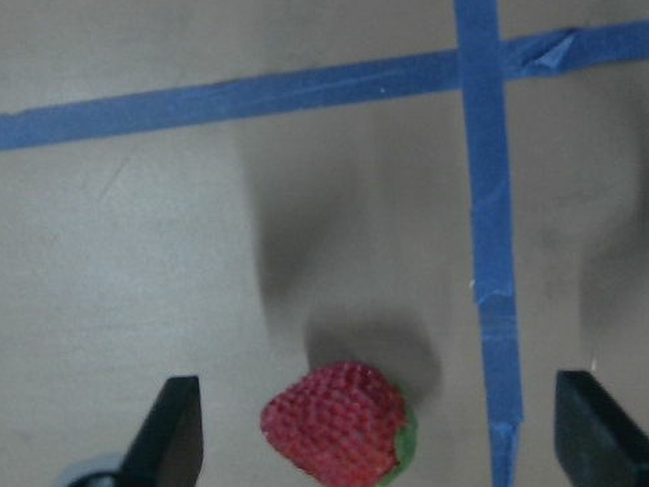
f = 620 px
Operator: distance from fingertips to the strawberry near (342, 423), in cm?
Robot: 1.3 cm.
